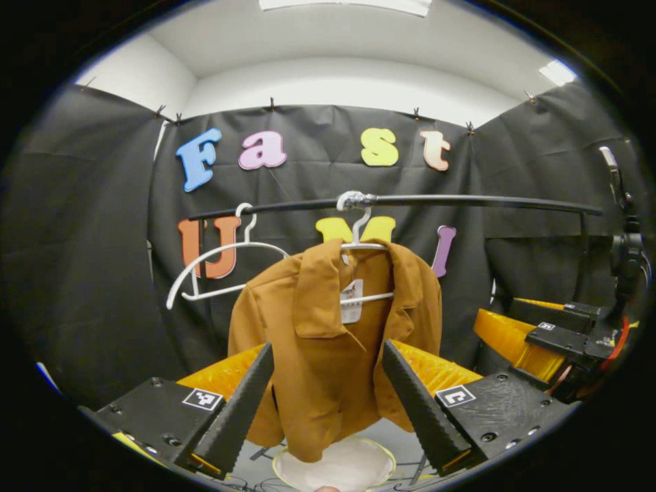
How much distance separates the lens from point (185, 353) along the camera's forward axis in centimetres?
80.0

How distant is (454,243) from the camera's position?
2.897 ft

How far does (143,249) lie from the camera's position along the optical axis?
2.289ft

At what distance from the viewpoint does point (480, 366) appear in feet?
2.482

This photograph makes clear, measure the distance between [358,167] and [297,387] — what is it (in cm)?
86.6

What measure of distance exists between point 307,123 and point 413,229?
706 mm

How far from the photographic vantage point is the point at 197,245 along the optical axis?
79.4 cm

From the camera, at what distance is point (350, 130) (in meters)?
0.844

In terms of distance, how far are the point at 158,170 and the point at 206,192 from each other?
1.090ft

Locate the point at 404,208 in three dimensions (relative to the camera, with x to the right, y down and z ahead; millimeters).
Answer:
(312, -175, 845)

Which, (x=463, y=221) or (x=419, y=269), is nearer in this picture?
(x=419, y=269)

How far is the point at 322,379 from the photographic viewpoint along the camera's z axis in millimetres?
253

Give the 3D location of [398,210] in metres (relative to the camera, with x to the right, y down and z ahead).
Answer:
(0.287, -0.164, 0.845)

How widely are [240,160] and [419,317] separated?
0.895 m

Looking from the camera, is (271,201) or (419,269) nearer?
(419,269)

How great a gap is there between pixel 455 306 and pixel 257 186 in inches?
42.50

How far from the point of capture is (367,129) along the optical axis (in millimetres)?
840

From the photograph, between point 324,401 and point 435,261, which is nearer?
point 324,401

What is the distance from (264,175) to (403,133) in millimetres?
666

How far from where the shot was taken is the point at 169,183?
2.494 ft

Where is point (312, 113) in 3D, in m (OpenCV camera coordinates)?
(-0.071, -0.695, 0.828)
